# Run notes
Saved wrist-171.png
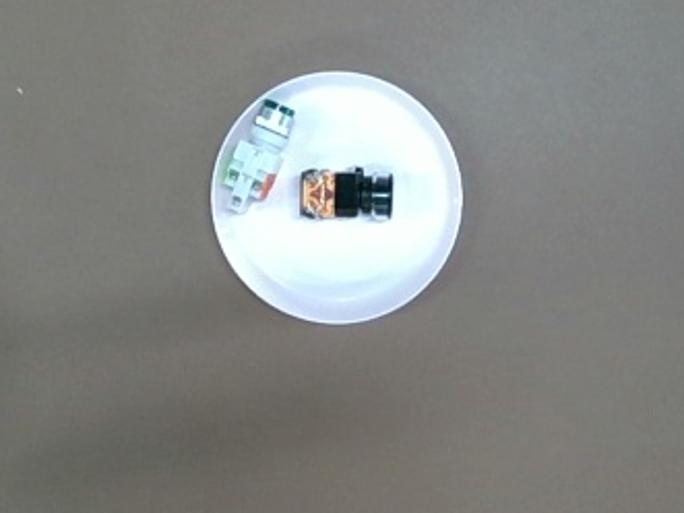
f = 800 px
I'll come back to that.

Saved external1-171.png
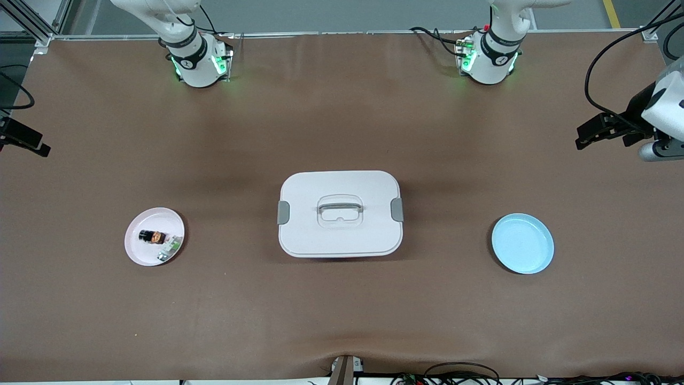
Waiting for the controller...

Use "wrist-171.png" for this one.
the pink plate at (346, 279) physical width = 7 in.
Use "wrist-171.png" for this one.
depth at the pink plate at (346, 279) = 24 in.
